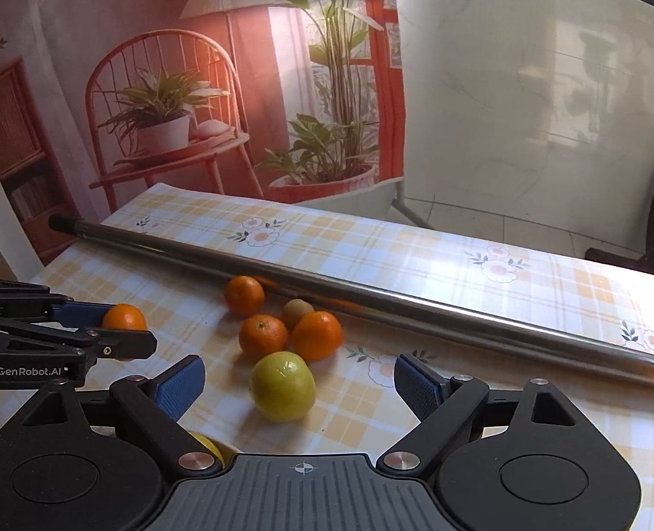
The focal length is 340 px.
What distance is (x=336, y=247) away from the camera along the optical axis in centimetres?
37.6

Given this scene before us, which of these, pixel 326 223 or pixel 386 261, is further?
pixel 326 223

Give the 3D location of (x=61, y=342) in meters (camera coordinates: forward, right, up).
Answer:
(0.134, -0.131, -0.038)

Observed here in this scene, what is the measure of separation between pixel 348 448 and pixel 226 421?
8.9cm

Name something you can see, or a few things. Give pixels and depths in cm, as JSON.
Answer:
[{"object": "small brown kiwi", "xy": [297, 311], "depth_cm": 27.4}, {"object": "yellow-green citrus", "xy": [282, 386], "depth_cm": 20.2}]

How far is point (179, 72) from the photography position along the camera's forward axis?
0.715 m

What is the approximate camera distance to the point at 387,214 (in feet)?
4.091

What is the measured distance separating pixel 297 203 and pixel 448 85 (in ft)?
2.228

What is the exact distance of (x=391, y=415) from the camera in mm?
218

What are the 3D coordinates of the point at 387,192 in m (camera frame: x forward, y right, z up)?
(1.183, 0.210, 0.254)

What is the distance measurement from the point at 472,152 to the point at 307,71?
0.678 metres

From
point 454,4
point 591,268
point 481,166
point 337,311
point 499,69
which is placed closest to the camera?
point 337,311

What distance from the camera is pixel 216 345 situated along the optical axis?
280 mm

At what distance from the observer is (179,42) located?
26.30 inches

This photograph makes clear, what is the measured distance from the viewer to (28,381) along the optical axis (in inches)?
4.17

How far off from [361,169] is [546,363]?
0.921 meters

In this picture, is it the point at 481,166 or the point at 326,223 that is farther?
the point at 481,166

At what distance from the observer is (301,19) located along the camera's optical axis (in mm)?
747
